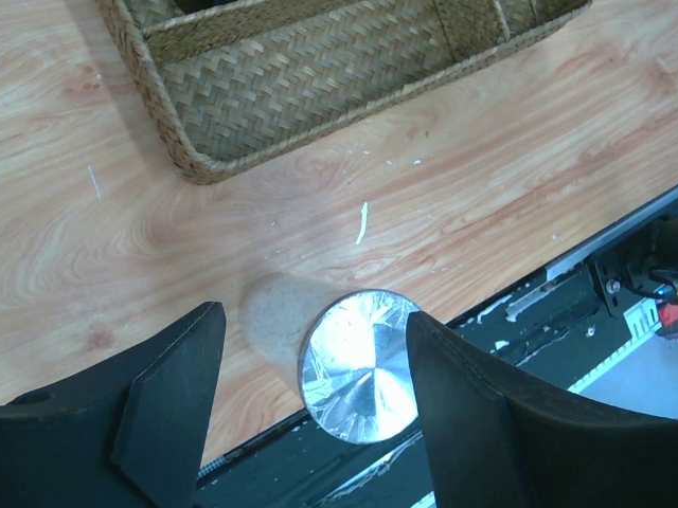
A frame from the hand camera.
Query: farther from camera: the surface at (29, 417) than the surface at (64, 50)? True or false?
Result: False
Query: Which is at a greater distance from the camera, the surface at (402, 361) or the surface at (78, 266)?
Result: The surface at (78, 266)
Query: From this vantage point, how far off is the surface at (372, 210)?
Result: 0.370 metres
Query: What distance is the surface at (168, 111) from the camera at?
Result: 0.248 metres
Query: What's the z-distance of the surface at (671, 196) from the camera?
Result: 0.511 metres
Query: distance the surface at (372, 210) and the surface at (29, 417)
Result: 0.329 metres
